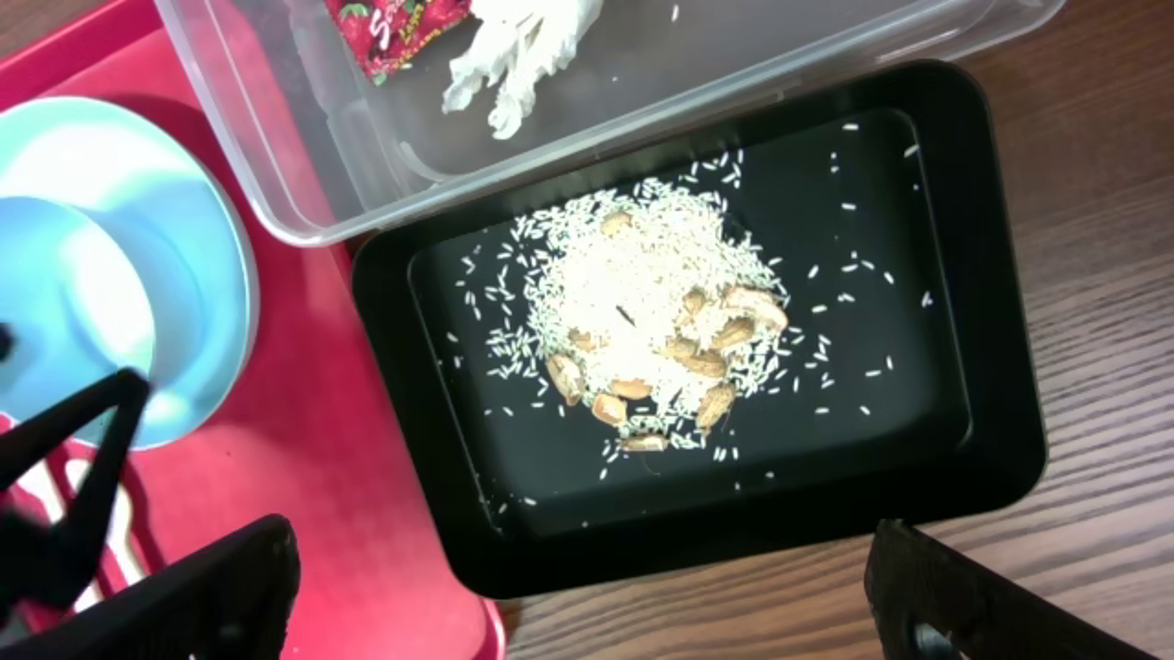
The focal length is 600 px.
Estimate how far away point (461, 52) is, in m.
0.272
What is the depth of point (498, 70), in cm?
25.3
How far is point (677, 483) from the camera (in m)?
0.303
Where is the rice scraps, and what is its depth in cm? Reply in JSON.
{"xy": [641, 321], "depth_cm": 28.4}
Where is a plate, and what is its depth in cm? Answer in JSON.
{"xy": [193, 239], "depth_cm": 30.2}
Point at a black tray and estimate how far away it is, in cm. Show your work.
Location: (954, 404)
Edges: (410, 449), (1015, 268)
Apparent size = √((1015 - 410)² + (449 - 268)²) = 631 px
True size ≈ 27.1 cm
Depth = focal length · true size / apparent size = 600 · 27.1 / 631 = 25.8 cm
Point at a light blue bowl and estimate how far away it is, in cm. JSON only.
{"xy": [66, 292], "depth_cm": 32.8}
